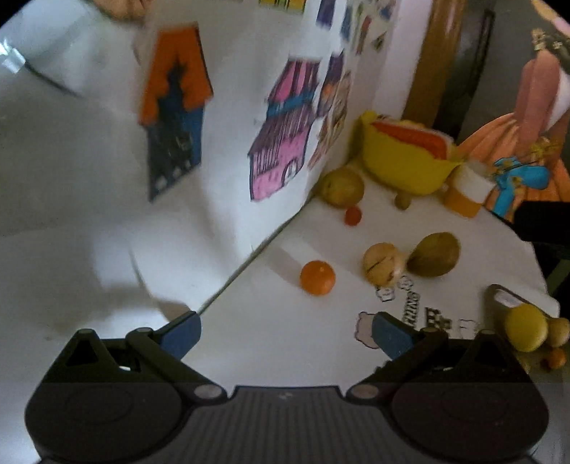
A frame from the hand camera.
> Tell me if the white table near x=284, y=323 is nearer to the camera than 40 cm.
yes
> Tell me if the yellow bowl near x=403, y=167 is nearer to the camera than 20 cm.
no
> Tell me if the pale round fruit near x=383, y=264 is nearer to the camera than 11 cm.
no
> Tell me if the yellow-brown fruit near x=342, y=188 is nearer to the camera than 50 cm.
yes
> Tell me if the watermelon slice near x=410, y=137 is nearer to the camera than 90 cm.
yes
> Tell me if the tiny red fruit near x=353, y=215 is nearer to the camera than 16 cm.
no
